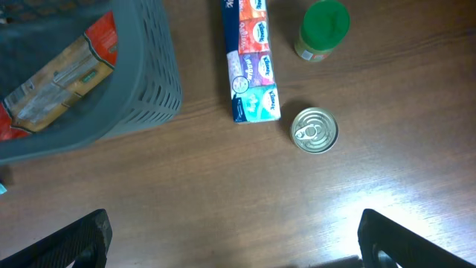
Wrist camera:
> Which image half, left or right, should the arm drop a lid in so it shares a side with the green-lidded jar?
right
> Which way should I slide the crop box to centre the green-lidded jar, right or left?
right
